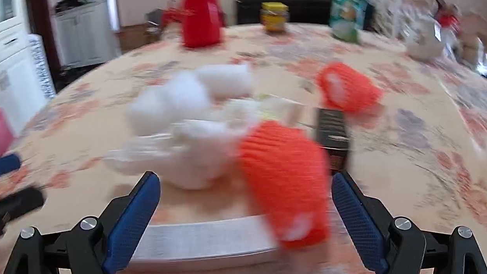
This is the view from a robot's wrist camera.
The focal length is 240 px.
Based on the image, is the yellow jar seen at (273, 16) less than 200 mm across? (Y/N) Answer: Y
Pretend the robot grabs the green packet and brings it to the yellow jar. Does the gripper carry it left or right in the frame? Answer: left
quick depth q: does the yellow jar need to go farther from the cam or closer to the cam to get to the black box seen at (332, 134)? Answer: closer
Benchmarked against the green packet, is the black box seen at (332, 134) farther or closer from the viewer's standpoint? Answer: closer
To drag the black box seen at (332, 134) across to the green packet, does it go up or down in the image? Answer: up
